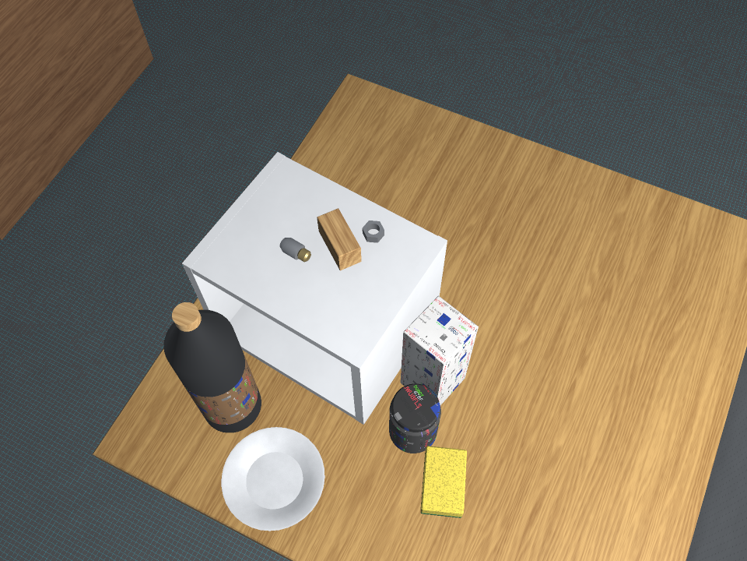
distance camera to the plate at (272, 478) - 1090mm
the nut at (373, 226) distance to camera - 1025mm
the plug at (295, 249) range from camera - 992mm
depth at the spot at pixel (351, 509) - 1072mm
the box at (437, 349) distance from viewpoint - 983mm
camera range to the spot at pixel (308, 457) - 1095mm
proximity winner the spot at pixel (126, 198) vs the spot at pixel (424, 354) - the spot at pixel (424, 354)
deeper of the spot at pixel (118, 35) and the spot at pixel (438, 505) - the spot at pixel (118, 35)
